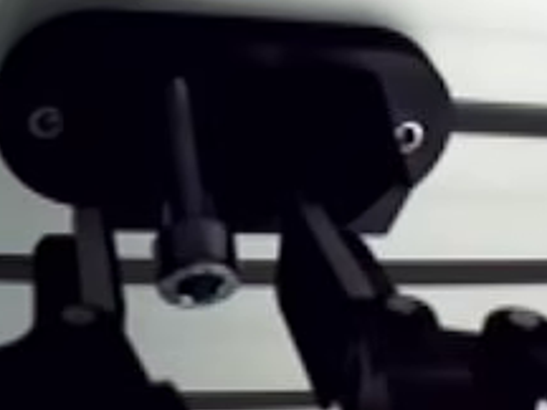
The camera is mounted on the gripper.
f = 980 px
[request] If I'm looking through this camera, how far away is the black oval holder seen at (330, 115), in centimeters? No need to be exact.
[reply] In this image, the depth of the black oval holder seen at (330, 115) is roughly 21 cm.
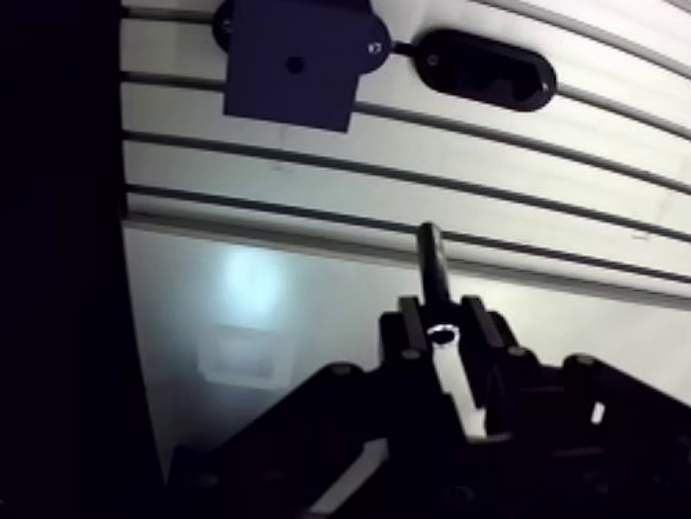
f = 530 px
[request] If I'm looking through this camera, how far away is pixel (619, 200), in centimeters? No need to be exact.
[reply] In this image, the depth of pixel (619, 200) is roughly 42 cm.
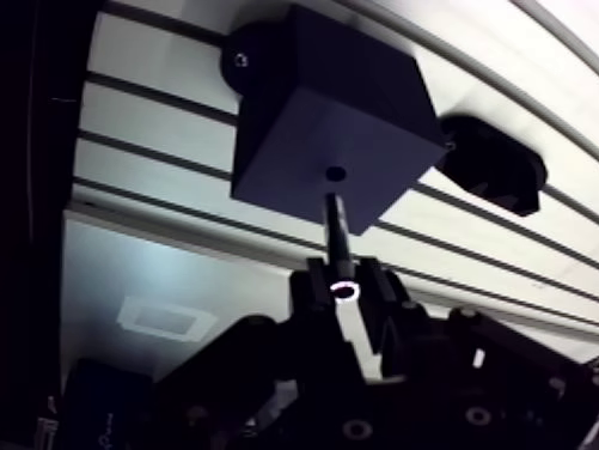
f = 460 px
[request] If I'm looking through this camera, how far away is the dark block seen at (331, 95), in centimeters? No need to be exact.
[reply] In this image, the depth of the dark block seen at (331, 95) is roughly 17 cm.
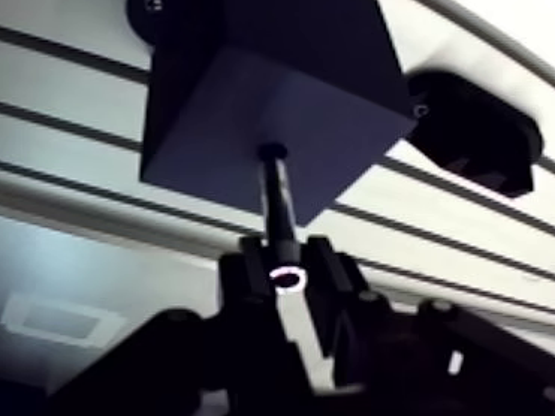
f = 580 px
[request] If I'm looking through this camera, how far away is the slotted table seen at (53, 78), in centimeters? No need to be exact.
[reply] In this image, the depth of the slotted table seen at (53, 78) is roughly 25 cm.
